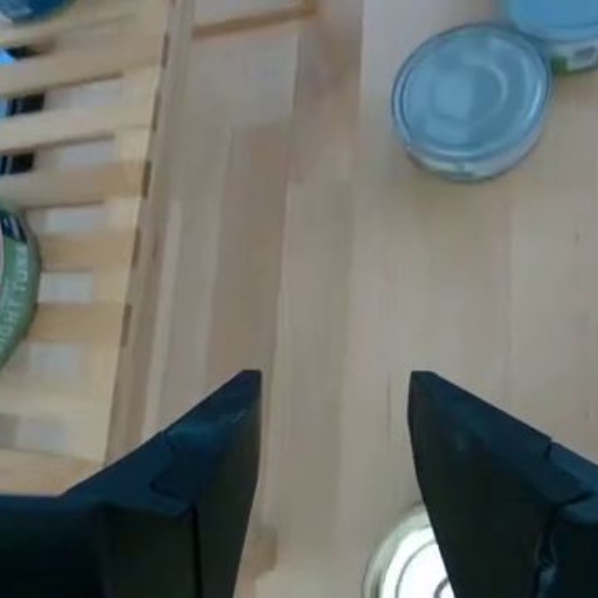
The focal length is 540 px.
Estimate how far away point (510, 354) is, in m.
0.293
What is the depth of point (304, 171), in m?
0.363
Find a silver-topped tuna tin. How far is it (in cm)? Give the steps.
Pixel: (472, 85)
Edge pixels: (392, 102), (548, 102)
Span in the image = 548 − 392 = 156 px
Physical span ≈ 8.4 cm
Depth = focal length × physical span / span in the image = 540 × 8.4 / 156 = 29.1 cm
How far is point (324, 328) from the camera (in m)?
0.335
